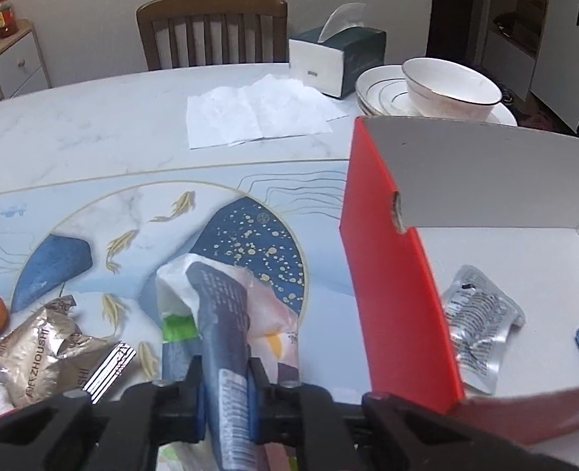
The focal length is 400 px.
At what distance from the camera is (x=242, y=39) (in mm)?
1157

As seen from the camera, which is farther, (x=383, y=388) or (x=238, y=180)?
(x=238, y=180)

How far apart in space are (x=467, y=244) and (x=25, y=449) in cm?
36.2

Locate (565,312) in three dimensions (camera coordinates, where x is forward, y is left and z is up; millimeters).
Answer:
(296, -248, -60)

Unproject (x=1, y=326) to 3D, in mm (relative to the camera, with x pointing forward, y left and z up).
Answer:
(259, 228, -70)

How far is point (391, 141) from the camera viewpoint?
29.6 cm

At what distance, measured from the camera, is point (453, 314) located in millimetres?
277

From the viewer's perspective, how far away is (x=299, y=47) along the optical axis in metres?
0.525

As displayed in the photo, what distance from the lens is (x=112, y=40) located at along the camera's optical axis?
1120mm

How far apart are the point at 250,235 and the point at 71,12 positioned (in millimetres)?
1175

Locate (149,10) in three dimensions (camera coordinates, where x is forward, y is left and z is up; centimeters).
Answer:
(104.4, 39.1, 69.0)

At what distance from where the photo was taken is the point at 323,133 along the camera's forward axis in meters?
0.475

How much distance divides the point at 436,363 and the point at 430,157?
0.196 metres

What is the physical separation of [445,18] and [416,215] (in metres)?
3.006

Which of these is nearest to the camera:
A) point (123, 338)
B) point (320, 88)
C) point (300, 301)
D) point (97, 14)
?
point (123, 338)

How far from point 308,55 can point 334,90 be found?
6.0cm

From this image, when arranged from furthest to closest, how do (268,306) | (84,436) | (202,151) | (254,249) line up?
(202,151)
(254,249)
(268,306)
(84,436)

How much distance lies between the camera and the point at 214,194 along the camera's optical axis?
387 mm

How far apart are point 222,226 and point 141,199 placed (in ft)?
0.309

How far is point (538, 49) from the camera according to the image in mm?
2040

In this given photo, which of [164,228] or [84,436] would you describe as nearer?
[84,436]

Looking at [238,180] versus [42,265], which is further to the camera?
[238,180]

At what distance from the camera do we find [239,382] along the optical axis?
112 mm
